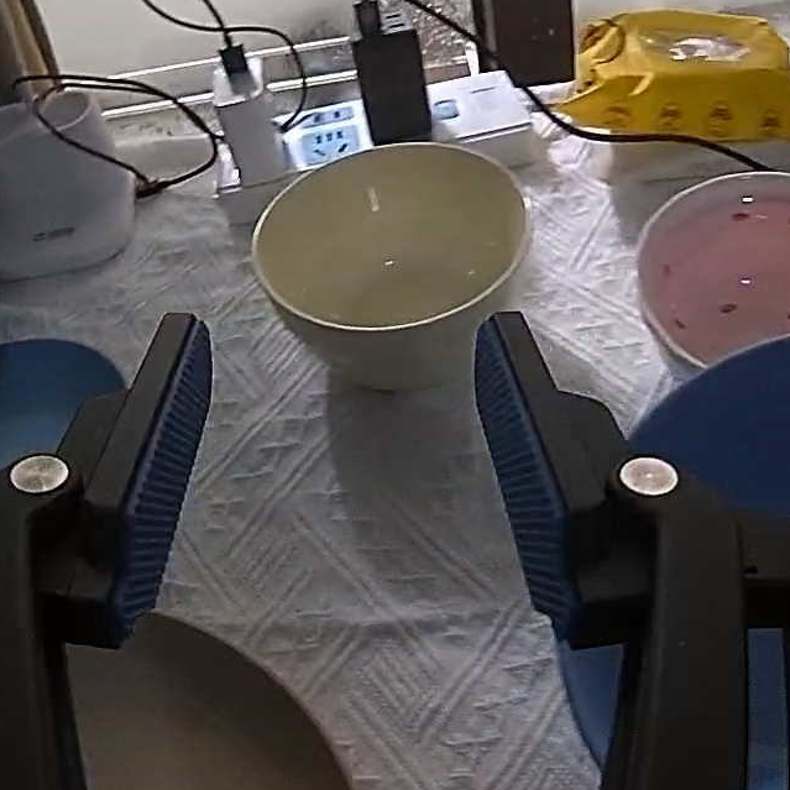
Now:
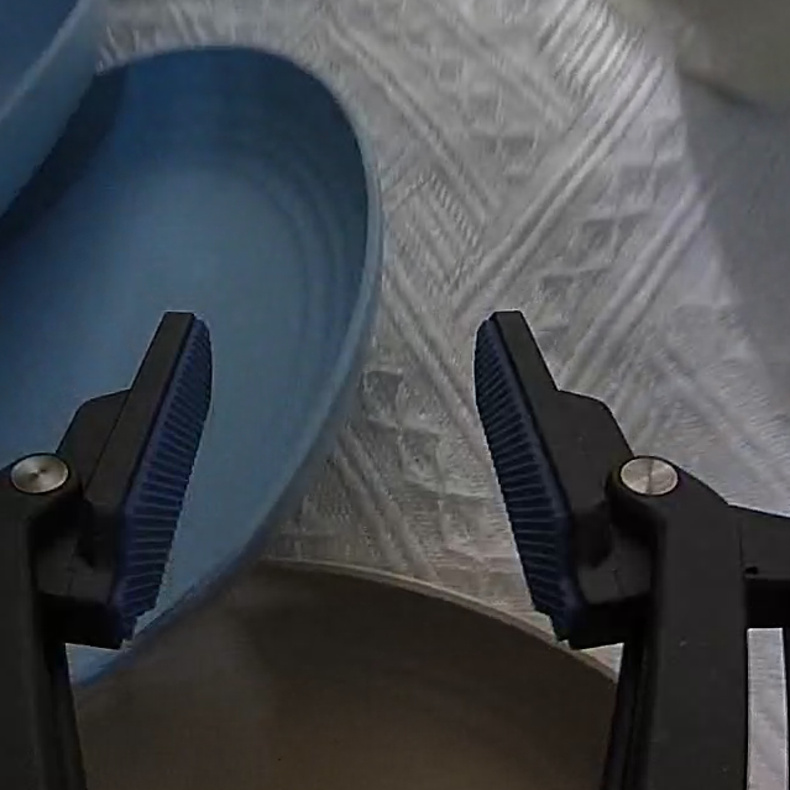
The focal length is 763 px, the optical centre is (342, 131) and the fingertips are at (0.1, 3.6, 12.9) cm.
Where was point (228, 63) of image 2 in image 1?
[66, 350]
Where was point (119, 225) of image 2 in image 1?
out of view
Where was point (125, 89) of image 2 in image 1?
[2, 364]
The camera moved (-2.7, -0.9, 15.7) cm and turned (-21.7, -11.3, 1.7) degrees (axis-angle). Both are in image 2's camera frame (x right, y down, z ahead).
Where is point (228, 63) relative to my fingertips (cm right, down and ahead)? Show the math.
In image 1: (66, 350)
Lens distortion: too large to triangulate
Depth ≈ 20.3 cm
Right of the camera = (x − centre x) × depth / focal length = (228 − 342) × 20.3 / 763 = -3.0 cm
Down from the camera = (y − centre y) × depth / focal length = (63 − 131) × 20.3 / 763 = -1.8 cm
Offset = (right, down, depth) − fingertips = (-3.0, -1.8, 20.3) − (0.1, 3.6, 12.9) = (-3.1, -5.4, 7.4) cm
Would the fingertips close on that exact spot? no
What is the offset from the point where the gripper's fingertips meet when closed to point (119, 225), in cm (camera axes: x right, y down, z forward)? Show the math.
In image 1: out of view, so can't triangulate
Depth ≈ 20.2 cm
Right of the camera ≈ -6.1 cm
Down from the camera ≈ 2.6 cm
Offset = (right, down, depth) − fingertips = (-6.1, 2.6, 20.2) − (0.1, 3.6, 12.9) = (-6.2, -1.0, 7.3) cm
Would the fingertips close on that exact spot? no
